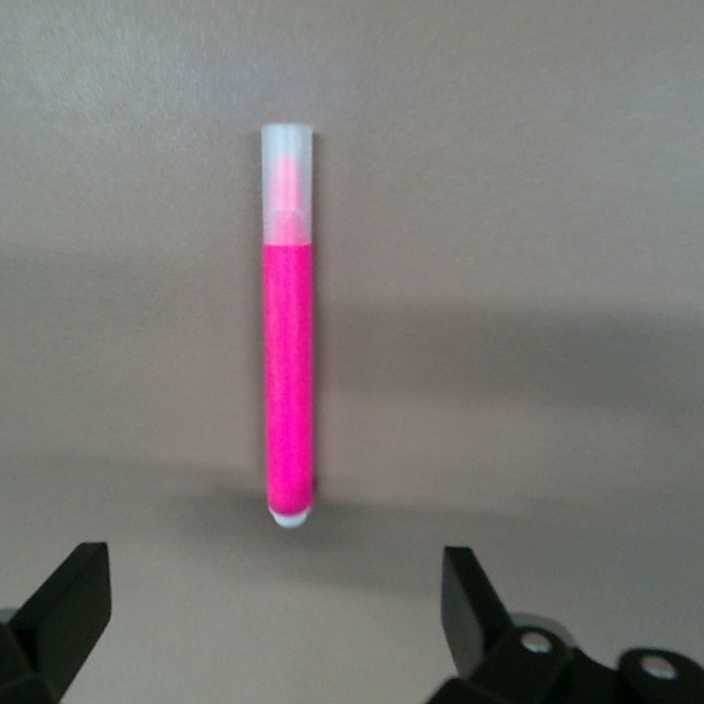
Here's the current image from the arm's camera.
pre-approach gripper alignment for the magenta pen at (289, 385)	right 0 cm / up 5 cm
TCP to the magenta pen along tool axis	2 cm
